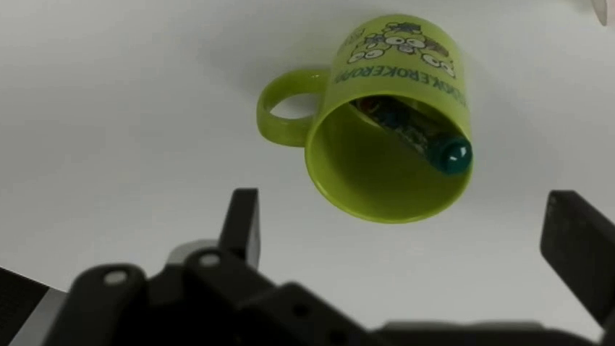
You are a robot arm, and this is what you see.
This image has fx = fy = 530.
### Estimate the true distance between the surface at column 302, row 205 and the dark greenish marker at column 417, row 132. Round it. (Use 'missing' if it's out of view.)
19 cm

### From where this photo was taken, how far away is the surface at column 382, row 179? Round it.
32 cm

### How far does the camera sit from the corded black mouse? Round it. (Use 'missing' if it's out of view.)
missing

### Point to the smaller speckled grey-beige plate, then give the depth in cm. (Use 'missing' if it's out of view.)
missing

